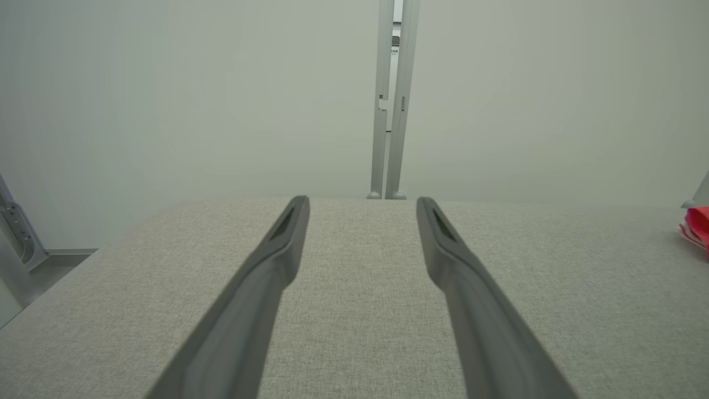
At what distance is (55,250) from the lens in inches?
30.88

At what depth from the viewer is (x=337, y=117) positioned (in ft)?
2.237

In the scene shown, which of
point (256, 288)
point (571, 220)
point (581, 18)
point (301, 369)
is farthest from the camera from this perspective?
point (581, 18)

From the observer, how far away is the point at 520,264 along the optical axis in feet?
1.015

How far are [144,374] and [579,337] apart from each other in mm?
361

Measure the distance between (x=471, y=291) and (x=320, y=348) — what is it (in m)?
0.195

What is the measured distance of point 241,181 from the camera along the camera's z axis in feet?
2.429

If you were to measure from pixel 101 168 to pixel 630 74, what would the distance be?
1385mm

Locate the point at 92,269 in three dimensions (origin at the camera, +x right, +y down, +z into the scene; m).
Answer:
(-0.314, 0.096, 0.313)

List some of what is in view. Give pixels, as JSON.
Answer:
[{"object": "grey metal bracket", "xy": [16, 226]}]

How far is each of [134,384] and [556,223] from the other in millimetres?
528

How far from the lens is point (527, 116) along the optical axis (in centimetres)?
68.6

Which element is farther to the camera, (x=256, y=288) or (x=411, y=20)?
(x=411, y=20)

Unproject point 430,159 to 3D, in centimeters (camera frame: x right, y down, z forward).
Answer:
(21.2, -8.5, 73.9)

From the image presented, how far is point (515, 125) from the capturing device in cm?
69.8

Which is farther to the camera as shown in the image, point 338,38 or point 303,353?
point 338,38

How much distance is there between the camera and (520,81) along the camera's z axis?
25.62 inches

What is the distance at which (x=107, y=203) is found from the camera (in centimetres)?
73.8
